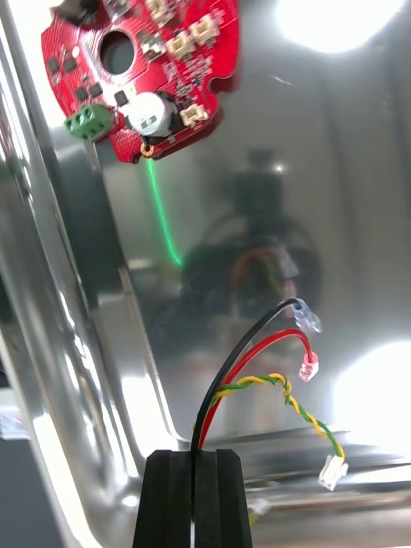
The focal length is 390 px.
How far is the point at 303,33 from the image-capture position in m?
0.16

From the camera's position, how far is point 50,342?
18.6 centimetres

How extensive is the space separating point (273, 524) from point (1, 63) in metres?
0.26

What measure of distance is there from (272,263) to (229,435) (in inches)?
3.68

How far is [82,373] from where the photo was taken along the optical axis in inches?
7.75

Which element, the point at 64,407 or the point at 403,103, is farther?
the point at 64,407

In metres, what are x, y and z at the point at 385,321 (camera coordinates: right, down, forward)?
(0.083, 0.022, 0.184)

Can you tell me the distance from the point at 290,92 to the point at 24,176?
0.13 m

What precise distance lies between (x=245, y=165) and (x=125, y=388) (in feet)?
0.42

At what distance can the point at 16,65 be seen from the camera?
0.575ft

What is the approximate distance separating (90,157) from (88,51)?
45mm

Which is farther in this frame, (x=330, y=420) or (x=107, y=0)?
(x=330, y=420)

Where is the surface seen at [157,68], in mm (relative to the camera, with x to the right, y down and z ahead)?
(-19, -84, 158)

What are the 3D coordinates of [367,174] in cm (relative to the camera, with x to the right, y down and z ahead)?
(7.0, -4.3, 17.1)

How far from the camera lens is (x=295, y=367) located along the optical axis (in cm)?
19.4

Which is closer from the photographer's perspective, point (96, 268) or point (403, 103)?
point (403, 103)

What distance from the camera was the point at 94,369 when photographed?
20.1 cm

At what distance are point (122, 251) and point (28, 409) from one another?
0.281 feet

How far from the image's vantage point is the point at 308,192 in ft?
0.57

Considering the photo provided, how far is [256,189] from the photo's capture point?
178mm

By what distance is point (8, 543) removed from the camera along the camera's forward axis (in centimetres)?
26.1
